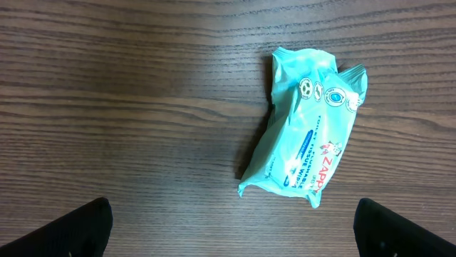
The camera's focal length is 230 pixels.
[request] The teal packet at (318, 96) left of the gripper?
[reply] No
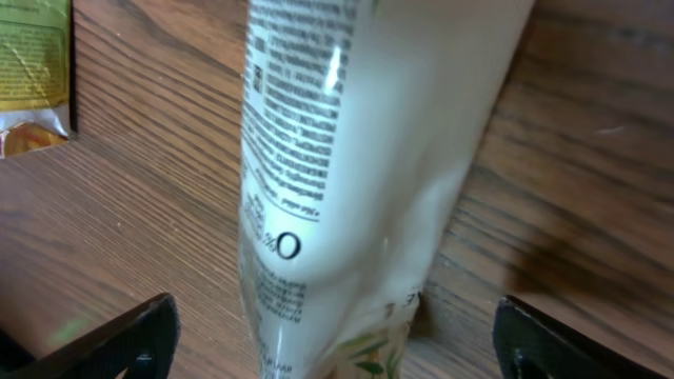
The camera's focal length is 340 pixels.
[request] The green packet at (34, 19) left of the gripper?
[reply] Yes
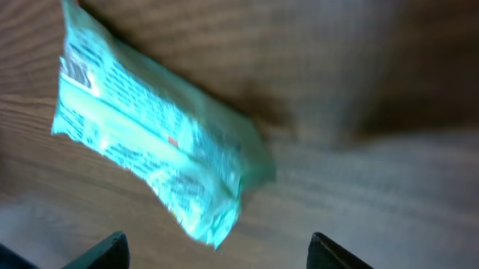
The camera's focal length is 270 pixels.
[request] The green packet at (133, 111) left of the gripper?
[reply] Yes
